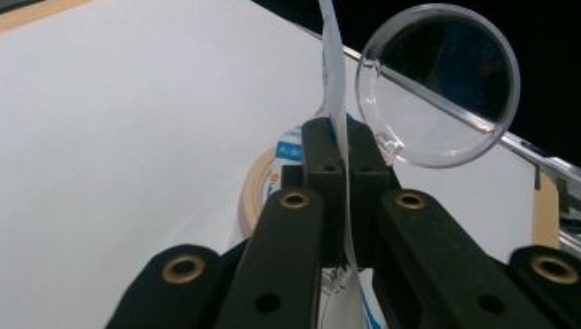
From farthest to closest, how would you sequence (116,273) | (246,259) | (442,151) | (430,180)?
(430,180) → (116,273) → (442,151) → (246,259)

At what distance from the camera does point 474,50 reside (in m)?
0.157

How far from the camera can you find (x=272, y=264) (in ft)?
0.196

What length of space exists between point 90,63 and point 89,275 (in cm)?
19.5

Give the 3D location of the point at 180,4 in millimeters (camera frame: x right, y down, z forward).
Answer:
(-126, -186, 401)

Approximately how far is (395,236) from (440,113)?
130 mm

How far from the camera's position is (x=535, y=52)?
0.745 m

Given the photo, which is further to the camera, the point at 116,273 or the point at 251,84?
the point at 251,84

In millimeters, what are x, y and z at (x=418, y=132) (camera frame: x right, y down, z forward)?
(69, -17, 184)

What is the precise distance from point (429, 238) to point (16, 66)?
354 mm

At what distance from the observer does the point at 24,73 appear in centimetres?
29.3

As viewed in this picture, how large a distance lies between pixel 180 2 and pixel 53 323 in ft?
1.128

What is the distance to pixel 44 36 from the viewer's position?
12.64 inches

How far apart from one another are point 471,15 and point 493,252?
23.8cm

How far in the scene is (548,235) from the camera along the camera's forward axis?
1.106 ft

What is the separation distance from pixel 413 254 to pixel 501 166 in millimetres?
378

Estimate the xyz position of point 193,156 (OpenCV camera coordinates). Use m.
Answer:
(-0.078, -0.007, 0.285)

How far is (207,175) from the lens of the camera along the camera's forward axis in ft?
0.911

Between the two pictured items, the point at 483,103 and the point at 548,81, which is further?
the point at 548,81

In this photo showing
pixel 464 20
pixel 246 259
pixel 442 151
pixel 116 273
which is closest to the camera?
pixel 246 259

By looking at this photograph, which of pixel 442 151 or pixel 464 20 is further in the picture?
pixel 442 151

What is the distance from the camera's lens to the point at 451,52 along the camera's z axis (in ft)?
0.543

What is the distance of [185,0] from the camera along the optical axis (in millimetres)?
408
